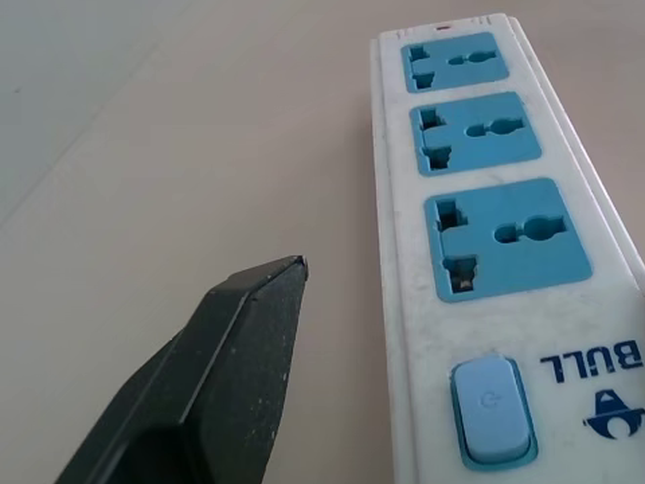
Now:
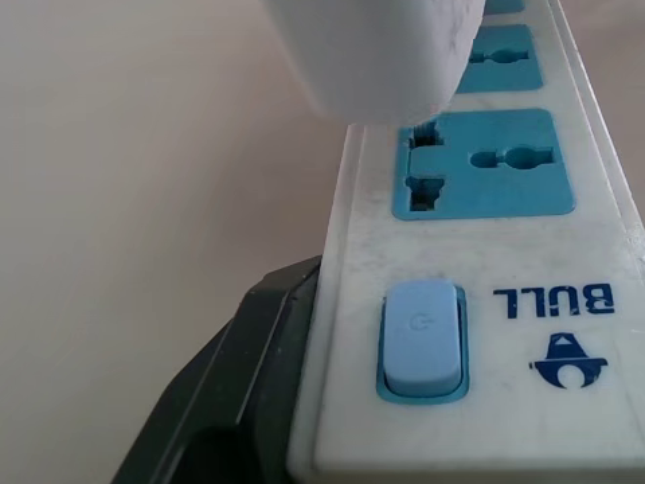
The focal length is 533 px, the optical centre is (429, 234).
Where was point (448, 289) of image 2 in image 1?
moved
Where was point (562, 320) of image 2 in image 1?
moved
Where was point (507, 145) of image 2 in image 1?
moved
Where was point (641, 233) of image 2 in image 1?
moved
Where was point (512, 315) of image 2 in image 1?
moved
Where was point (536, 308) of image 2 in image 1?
moved
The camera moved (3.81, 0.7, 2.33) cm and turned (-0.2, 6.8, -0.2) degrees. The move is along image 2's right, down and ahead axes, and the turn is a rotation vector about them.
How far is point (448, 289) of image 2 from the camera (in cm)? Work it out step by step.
Same point in image 1: it moved, so can't triangulate
Depth ≈ 8.0 cm
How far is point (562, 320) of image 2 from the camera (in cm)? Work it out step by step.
Same point in image 1: it moved, so can't triangulate
Depth ≈ 7.6 cm
